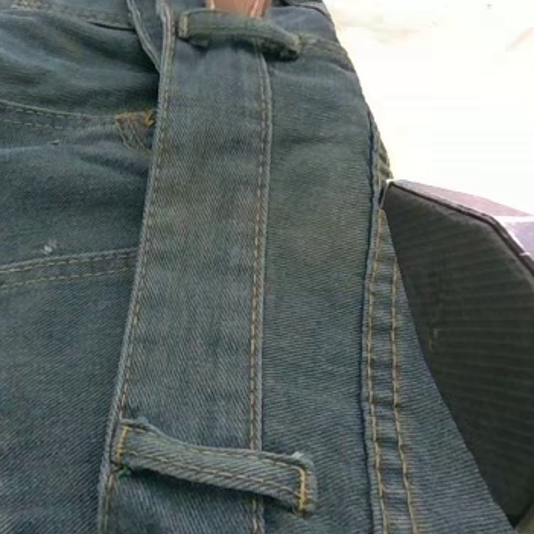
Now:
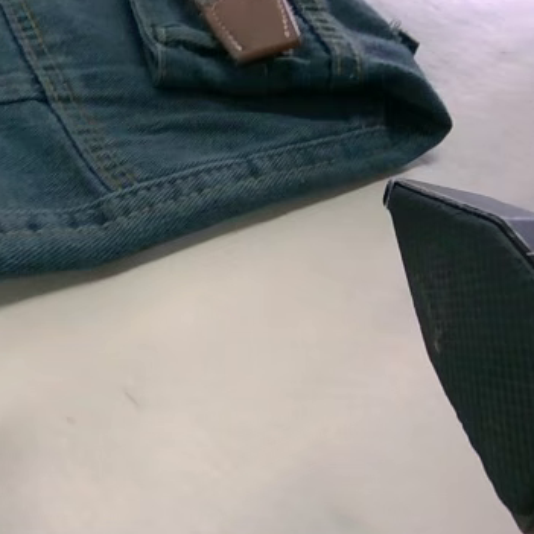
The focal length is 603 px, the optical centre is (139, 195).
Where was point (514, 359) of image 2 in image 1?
on the gripper
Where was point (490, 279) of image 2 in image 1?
on the gripper
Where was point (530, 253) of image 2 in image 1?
on the gripper
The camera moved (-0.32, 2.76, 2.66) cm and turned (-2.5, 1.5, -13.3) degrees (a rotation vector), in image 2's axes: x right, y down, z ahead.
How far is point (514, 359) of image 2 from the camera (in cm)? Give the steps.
In image 1: it moves with the camera, so can't triangulate
Depth by eye ≈ 6.9 cm
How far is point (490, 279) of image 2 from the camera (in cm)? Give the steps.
In image 1: it moves with the camera, so can't triangulate
Depth by eye ≈ 7.3 cm
